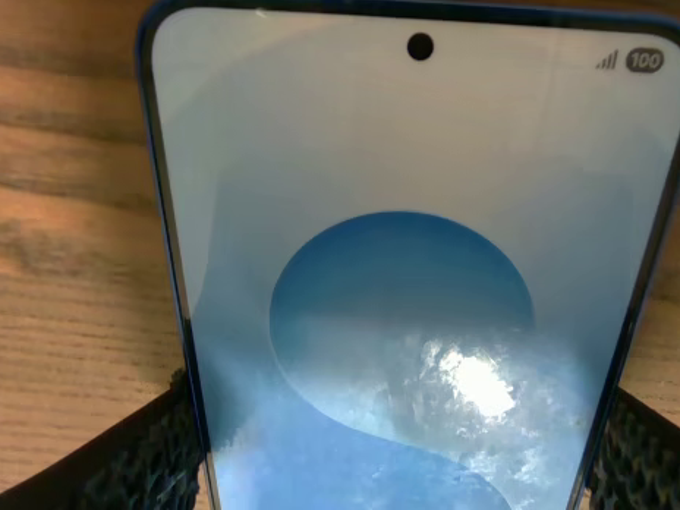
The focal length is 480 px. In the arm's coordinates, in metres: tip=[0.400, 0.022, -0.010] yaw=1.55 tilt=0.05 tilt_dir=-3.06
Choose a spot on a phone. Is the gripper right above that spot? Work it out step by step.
Phone: pixel (419, 151)
Where the gripper would land: (394, 415)
Gap right in the image: about 0.003 m
Gap up in the image: about 0.055 m
Image right, in the arm's axes = (cos(yaw), sin(yaw)) = (cos(1.55), sin(1.55)) = (0.021, 1.000)
Image up, in the arm's axes = (-sin(yaw), cos(yaw)) = (-1.000, 0.021)
Move = gap right * image right + gap up * image up = 0.003 * (0.021, 1.000) + 0.055 * (-1.000, 0.021) = (-0.055, 0.004) m
Target = tip + move = (0.400, 0.022) + (-0.055, 0.004) = (0.345, 0.026) m
Distance to move = sqrt((-0.055)^2 + 0.004^2) = 0.055 m
Lined up (within 0.02 m)? 0.055 >= 0.02, so no
